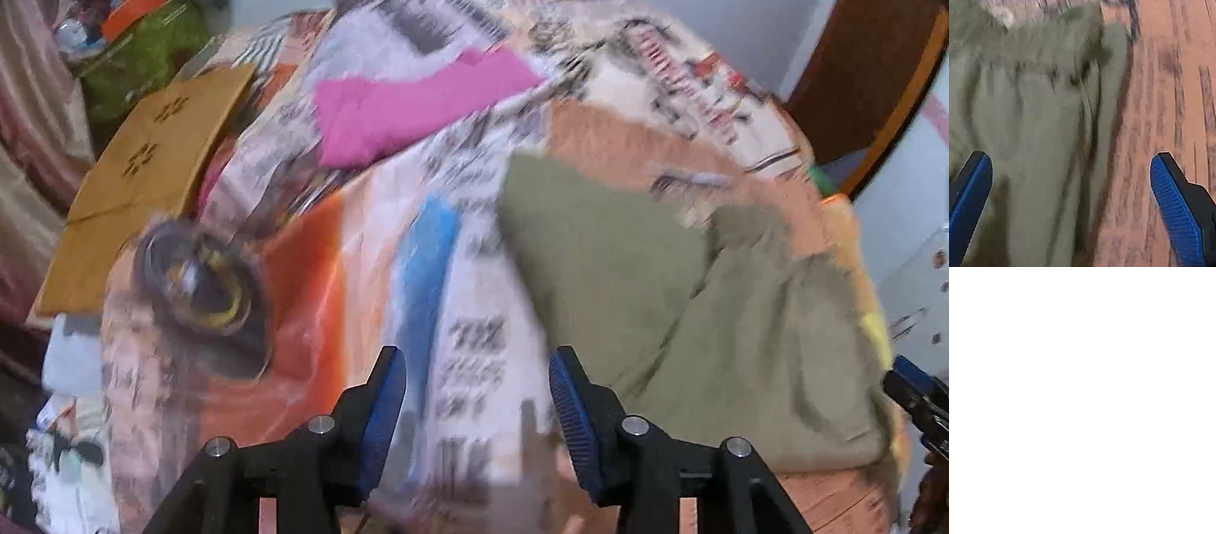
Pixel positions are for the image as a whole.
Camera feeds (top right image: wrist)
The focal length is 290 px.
1. Depth reading at the pants near (967, 100)? Answer in centimetres.
approx. 15.8 centimeters
2. The spot at (1104, 5) vs the spot at (985, 101): how much deeper into the scene is the first? Answer in centimetres.
approx. 10.0 centimeters
3. Is the spot at (1032, 78) less than 20 centimeters away from where the picture was taken? Return a boolean.
true
4. Estimate the distance between the camera and the spot at (1095, 111). Answer in centimetres.
approx. 17.2 centimeters
5. please estimate depth for the spot at (1010, 116)
Answer in centimetres.
approx. 15.6 centimeters
